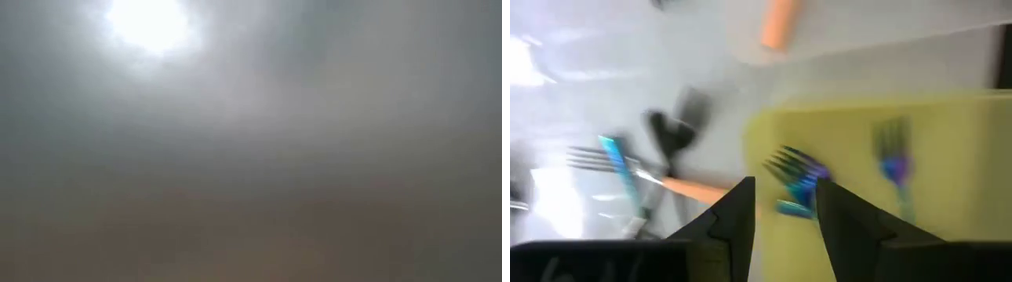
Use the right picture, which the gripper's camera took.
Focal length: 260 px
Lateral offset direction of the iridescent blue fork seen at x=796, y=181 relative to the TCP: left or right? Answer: right
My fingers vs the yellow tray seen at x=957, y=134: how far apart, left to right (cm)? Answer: right by 14.7cm
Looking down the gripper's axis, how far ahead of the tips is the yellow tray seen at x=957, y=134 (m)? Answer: around 0.099m
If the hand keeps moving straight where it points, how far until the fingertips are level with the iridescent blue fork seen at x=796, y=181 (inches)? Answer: around 4.6in
